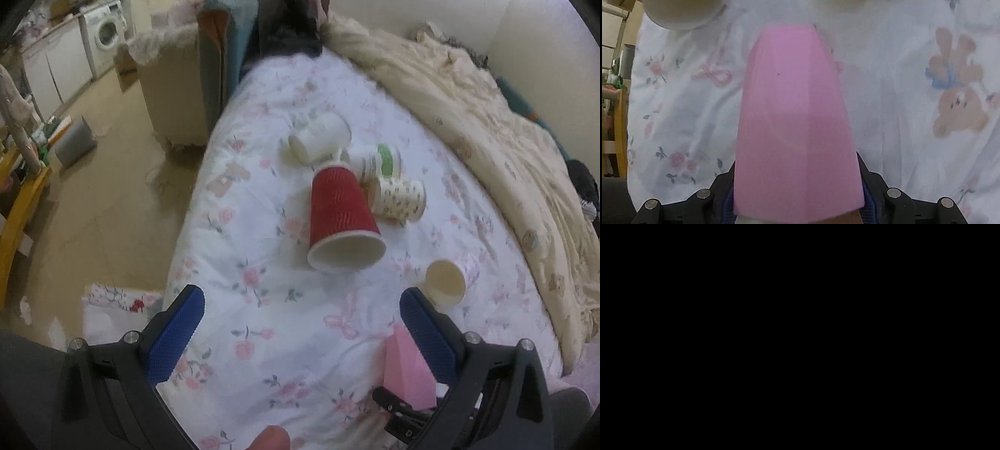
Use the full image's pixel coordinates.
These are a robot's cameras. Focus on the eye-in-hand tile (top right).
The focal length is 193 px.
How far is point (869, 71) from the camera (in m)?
0.122
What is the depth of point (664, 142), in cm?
16.7
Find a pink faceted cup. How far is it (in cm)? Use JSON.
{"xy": [794, 124], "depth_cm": 8.0}
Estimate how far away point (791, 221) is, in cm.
6.7
